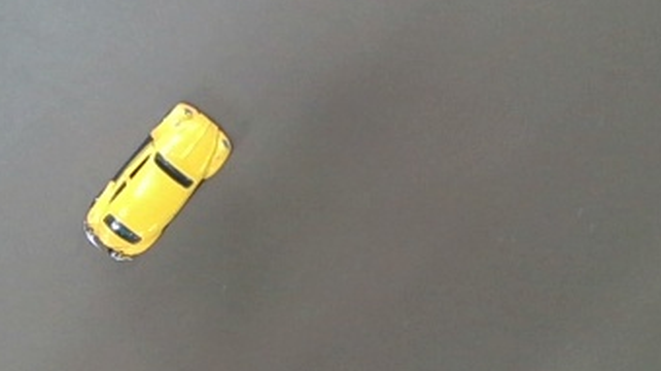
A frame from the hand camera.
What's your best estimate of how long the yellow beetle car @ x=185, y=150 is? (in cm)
11.1 centimetres
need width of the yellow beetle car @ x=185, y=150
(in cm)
4.8 centimetres
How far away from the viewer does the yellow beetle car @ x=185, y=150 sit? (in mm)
477 millimetres
